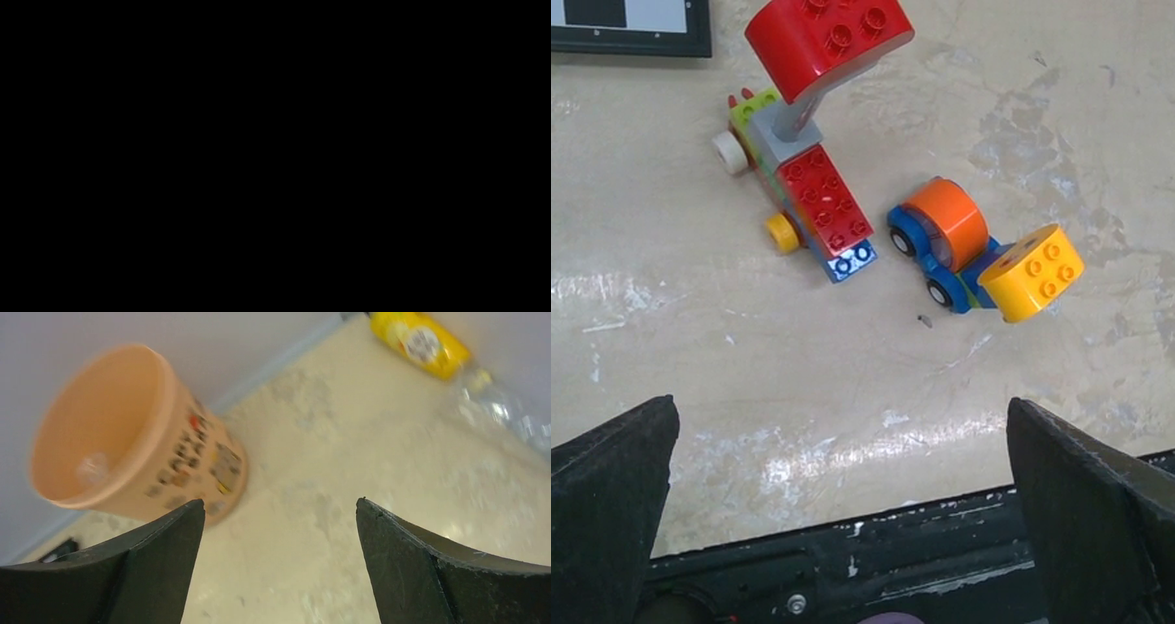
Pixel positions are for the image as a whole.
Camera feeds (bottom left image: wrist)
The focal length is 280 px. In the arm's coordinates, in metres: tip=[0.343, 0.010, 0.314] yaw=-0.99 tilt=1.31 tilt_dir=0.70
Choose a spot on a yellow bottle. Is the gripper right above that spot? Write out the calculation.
Yellow bottle: pixel (419, 342)
Where the gripper would land: (366, 579)
Error right in the image ≈ 0.138 m
Error up in the image ≈ 0.338 m
Image right, in the arm's axes = (cos(yaw), sin(yaw)) = (cos(-0.99), sin(-0.99)) = (0.549, -0.836)
Image up, in the arm's axes = (-sin(yaw), cos(yaw)) = (0.836, 0.549)
Move = error right × image right + error up × image up = 0.138 × (0.549, -0.836) + 0.338 × (0.836, 0.549) = (0.358, 0.070) m
Target = tip + move = (0.343, 0.010) + (0.358, 0.070) = (0.701, 0.080) m
Distance to move = √(0.358² + 0.070²) = 0.365 m
Lined up (within 0.02 m)? 0.365 ≥ 0.02, so no
